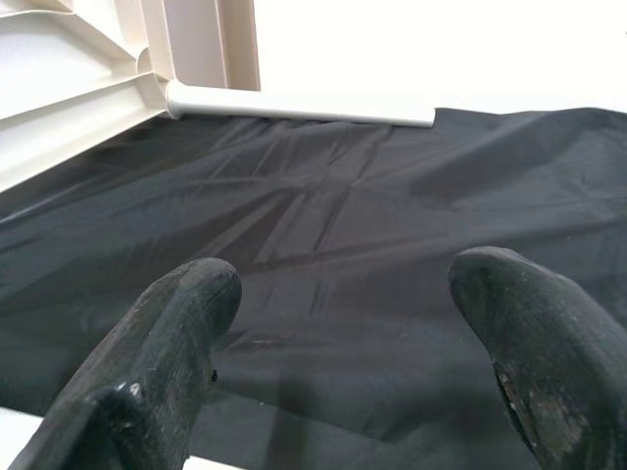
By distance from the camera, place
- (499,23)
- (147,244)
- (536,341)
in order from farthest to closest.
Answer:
(499,23) > (147,244) > (536,341)

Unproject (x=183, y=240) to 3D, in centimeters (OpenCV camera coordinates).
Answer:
(-9.7, 0.6, 29.5)

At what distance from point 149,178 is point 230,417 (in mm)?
266

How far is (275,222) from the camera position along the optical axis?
0.312 meters

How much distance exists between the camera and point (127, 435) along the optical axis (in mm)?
58

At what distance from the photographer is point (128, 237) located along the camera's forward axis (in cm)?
29.8

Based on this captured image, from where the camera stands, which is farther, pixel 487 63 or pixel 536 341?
pixel 487 63

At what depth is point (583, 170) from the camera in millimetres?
375

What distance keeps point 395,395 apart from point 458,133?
1.328ft

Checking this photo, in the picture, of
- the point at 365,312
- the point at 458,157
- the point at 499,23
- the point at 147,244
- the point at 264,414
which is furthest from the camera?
the point at 499,23

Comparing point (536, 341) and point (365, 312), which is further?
point (365, 312)

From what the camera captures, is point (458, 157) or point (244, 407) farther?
point (458, 157)

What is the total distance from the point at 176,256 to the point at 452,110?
46.0cm

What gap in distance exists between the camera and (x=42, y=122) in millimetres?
362

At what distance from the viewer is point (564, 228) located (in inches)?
11.09

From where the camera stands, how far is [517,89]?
1.843 ft

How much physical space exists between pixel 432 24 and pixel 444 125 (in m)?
0.152

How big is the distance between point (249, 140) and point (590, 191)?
0.355 m

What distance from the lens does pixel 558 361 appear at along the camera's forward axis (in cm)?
6.4

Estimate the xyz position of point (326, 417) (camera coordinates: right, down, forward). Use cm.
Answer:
(0.6, 7.9, 16.8)

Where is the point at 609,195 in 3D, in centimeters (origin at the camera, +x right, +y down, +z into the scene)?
(24.7, -3.1, 32.6)

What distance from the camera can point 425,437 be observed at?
16.0 cm

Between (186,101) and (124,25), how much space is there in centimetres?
12.8
